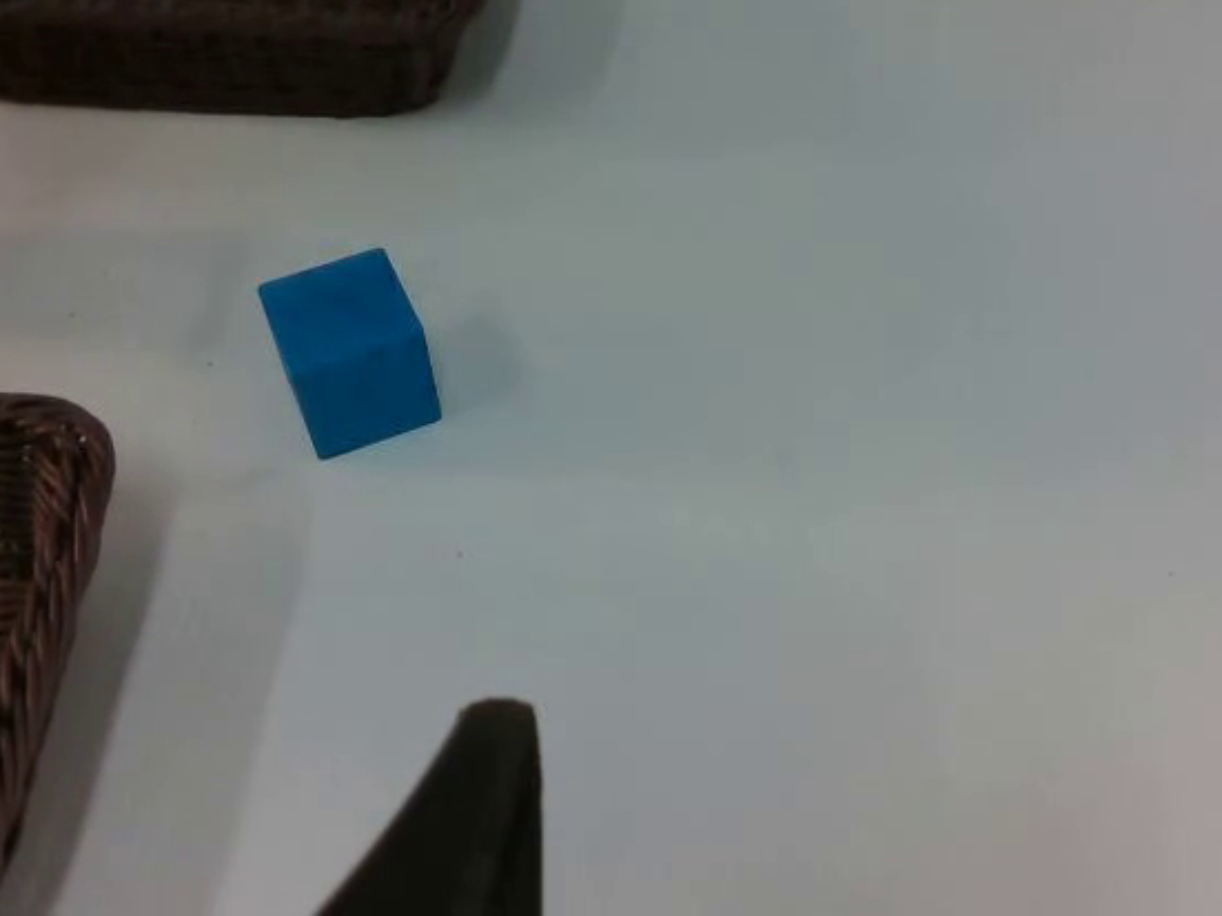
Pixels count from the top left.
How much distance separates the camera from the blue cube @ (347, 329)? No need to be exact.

48 centimetres.

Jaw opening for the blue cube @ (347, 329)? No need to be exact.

5 centimetres.

